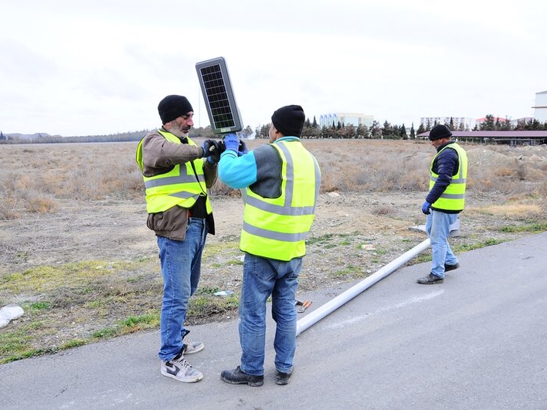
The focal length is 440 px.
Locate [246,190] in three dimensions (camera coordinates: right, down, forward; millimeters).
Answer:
(-213, -114, 3448)

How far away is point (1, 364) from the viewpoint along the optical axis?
370 cm

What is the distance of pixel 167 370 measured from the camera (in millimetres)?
3499

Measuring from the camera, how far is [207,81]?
3.83 metres

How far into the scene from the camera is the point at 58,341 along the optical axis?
4.14 meters

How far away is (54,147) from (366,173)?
43350 millimetres

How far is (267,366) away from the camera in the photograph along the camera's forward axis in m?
3.74

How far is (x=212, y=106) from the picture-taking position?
382cm

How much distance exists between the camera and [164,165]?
11.2 feet

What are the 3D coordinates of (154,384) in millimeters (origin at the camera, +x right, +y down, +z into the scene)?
(-911, 1382, 3411)

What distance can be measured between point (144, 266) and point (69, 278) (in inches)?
41.3

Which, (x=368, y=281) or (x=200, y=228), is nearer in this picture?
(x=200, y=228)

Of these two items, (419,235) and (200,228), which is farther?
(419,235)

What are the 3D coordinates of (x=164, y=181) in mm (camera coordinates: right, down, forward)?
(-863, -190, 3530)

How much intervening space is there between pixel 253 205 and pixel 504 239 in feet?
22.0

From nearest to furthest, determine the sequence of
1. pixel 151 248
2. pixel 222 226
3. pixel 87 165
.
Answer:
pixel 151 248 → pixel 222 226 → pixel 87 165

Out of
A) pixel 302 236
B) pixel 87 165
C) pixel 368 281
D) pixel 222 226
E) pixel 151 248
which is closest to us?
pixel 302 236

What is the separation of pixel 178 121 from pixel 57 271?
4.21m

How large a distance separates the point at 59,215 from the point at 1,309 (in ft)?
25.2

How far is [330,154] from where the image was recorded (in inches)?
1320

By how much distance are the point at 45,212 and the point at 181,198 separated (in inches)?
401

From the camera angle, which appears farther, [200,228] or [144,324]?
[144,324]

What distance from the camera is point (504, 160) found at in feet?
83.0
